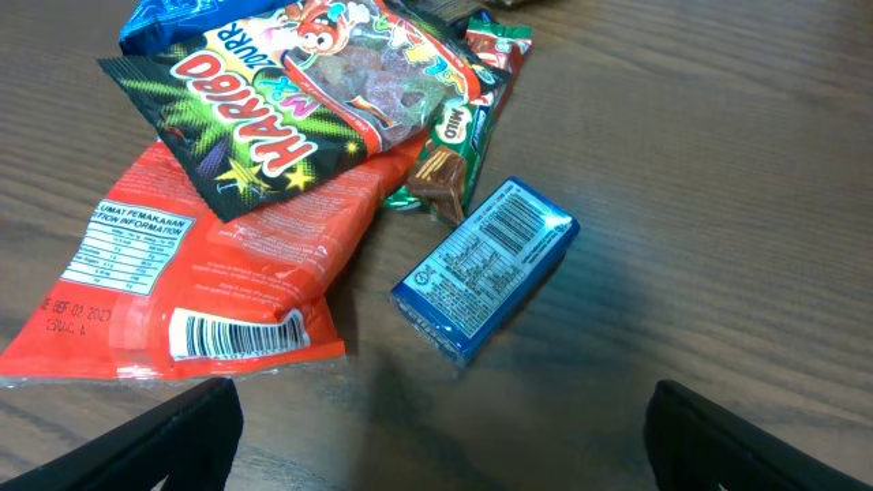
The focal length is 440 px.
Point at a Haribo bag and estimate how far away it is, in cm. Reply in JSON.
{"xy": [292, 93], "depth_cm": 20.1}
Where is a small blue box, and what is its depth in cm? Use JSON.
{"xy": [468, 285], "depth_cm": 17.1}
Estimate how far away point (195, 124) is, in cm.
18.1
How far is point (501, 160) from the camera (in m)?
0.230
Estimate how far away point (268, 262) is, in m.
0.151
